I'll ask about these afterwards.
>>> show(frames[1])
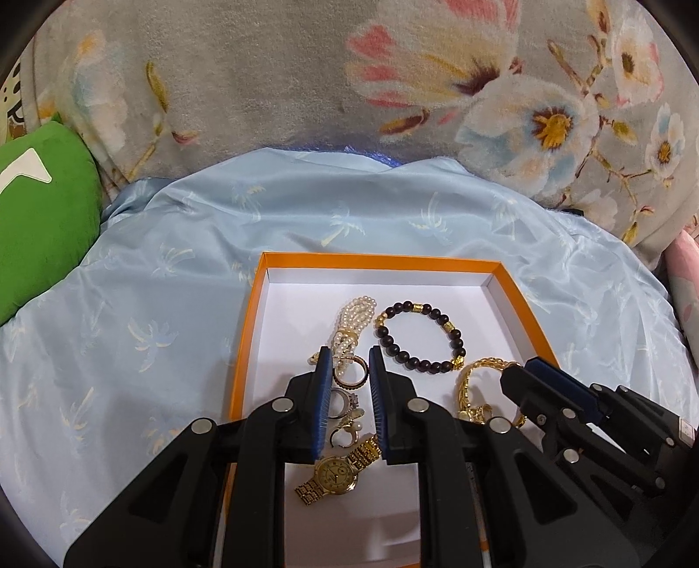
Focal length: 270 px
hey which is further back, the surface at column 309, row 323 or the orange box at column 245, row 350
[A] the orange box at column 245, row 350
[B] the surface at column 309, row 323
B
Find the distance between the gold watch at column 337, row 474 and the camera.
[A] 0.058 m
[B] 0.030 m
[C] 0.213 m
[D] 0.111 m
D
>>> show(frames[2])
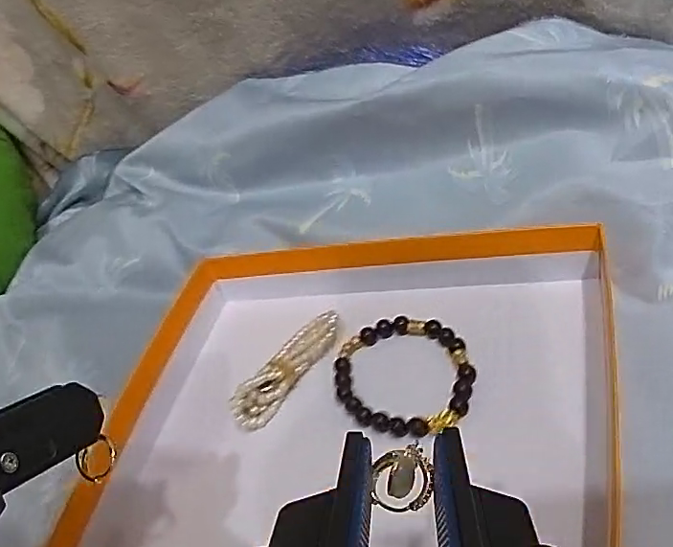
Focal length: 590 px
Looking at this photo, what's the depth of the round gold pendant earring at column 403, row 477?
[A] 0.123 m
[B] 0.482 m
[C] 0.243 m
A
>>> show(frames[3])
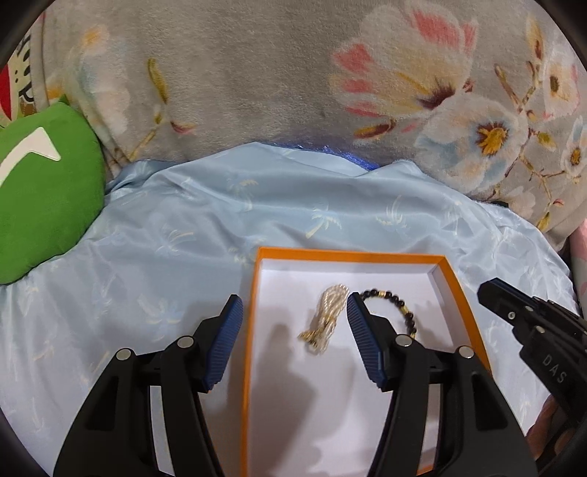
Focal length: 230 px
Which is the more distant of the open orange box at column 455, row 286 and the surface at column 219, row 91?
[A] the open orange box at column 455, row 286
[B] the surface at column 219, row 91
B
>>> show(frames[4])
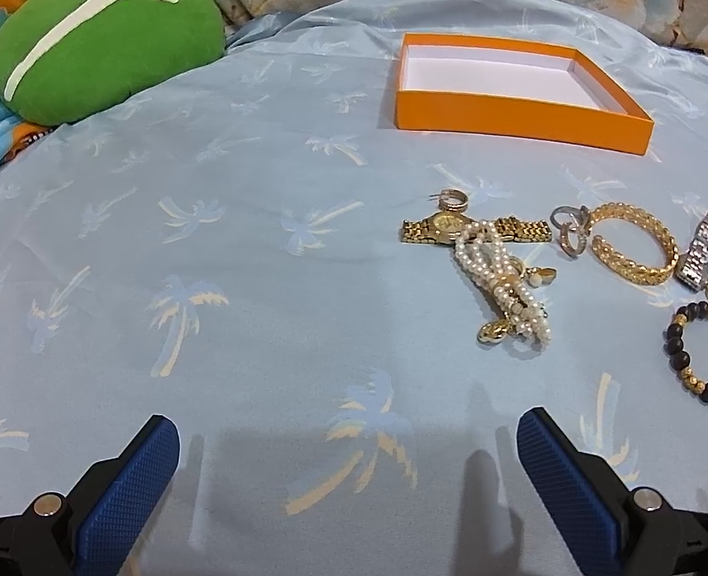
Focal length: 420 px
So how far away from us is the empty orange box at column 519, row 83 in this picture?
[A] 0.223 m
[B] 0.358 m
B
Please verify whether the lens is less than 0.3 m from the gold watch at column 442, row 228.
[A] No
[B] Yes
B
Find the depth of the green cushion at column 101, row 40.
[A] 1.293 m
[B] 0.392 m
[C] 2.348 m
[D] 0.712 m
B
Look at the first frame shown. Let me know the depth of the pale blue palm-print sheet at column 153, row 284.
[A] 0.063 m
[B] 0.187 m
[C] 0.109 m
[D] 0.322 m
B
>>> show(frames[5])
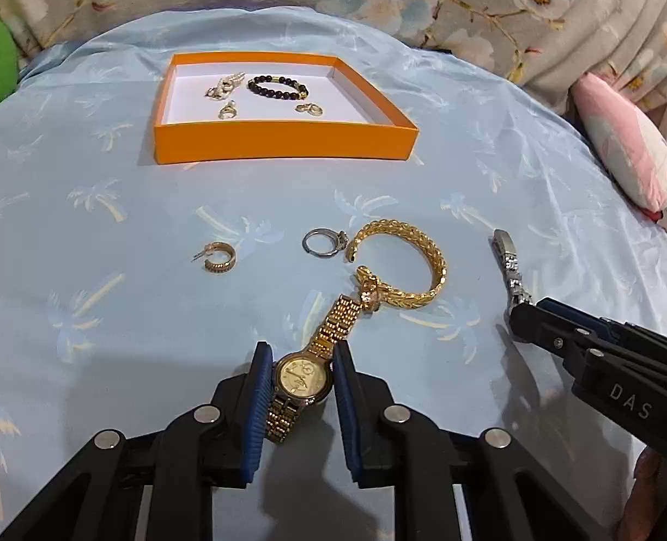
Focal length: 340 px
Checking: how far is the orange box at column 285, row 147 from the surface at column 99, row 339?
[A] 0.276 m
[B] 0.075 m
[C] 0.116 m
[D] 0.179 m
D
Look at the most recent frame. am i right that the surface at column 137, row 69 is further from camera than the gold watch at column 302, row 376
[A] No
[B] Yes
B
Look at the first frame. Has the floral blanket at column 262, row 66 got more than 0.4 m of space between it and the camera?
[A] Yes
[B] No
B
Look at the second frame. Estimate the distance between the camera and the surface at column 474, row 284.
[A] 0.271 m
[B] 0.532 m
A
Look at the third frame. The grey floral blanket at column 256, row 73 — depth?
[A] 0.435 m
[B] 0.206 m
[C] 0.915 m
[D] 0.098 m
B
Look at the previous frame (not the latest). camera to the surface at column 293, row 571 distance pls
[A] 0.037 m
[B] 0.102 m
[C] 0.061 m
B
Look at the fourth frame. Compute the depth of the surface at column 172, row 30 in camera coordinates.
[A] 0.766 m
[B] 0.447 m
B
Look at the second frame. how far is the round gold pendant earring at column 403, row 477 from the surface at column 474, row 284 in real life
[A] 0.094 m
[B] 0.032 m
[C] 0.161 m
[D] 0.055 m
C
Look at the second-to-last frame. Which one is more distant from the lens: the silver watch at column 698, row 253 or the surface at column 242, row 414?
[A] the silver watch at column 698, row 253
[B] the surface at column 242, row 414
A
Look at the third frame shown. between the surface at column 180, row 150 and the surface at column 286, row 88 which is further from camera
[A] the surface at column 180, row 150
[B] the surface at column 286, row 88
A
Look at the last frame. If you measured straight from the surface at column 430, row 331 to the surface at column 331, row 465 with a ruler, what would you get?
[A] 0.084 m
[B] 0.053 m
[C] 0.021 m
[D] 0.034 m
A
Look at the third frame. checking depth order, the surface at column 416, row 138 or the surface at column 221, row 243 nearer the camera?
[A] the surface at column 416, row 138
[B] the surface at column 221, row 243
B
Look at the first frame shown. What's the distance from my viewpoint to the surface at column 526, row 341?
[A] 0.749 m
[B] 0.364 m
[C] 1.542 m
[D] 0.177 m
D
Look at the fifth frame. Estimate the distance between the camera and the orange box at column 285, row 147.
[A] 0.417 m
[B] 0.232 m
B
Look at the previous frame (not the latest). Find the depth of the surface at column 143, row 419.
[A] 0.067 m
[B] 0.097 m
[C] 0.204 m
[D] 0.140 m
D
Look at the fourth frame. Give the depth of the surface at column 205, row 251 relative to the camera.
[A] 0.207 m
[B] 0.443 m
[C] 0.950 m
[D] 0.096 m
A
